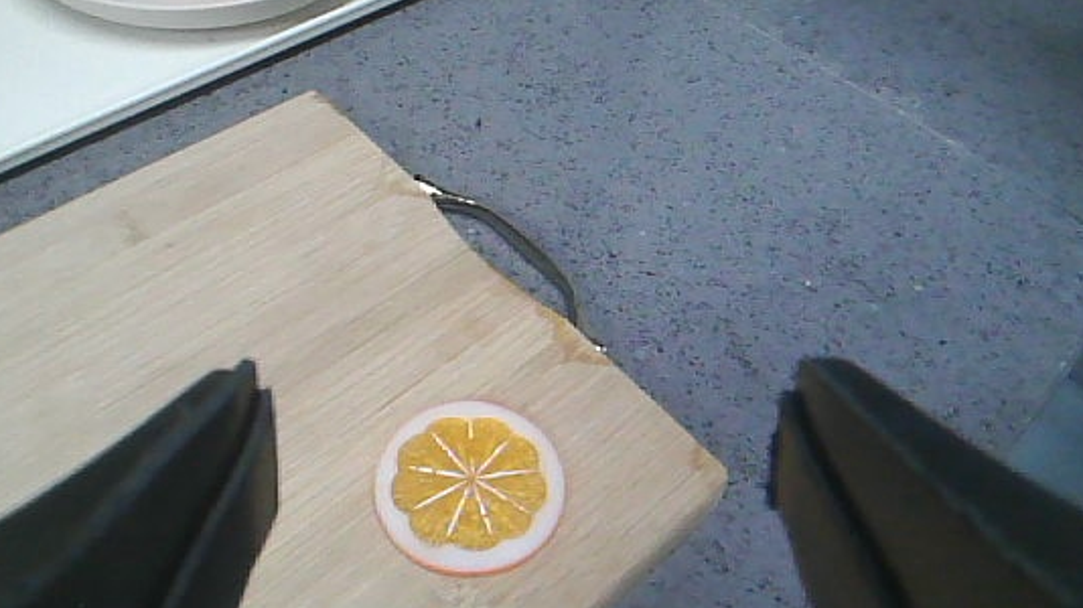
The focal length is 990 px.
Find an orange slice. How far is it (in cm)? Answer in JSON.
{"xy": [469, 493], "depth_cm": 30.6}
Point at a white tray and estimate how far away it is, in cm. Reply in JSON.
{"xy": [5, 78], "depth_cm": 44.7}
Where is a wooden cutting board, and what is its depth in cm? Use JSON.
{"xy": [274, 244], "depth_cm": 37.3}
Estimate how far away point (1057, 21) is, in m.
0.527
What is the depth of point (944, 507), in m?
0.081
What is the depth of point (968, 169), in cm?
44.5
